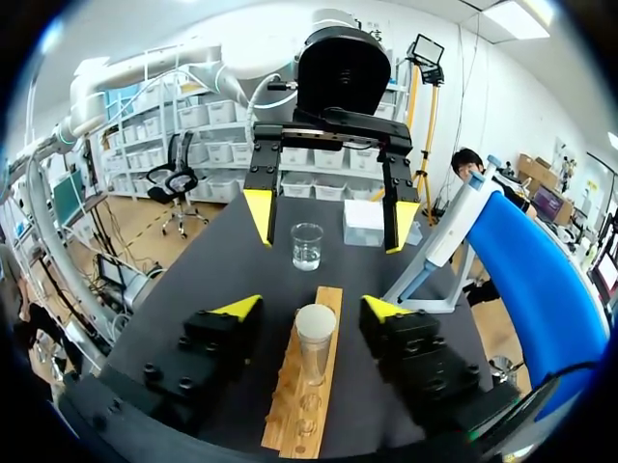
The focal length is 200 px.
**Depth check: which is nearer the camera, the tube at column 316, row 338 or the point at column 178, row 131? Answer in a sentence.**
From the camera's viewpoint, the closer of the tube at column 316, row 338 and the point at column 178, row 131 is the tube at column 316, row 338.

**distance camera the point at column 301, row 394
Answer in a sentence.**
From the viewpoint of this photo, the point at column 301, row 394 is 15.2 cm away.

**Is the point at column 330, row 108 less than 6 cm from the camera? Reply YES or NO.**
NO

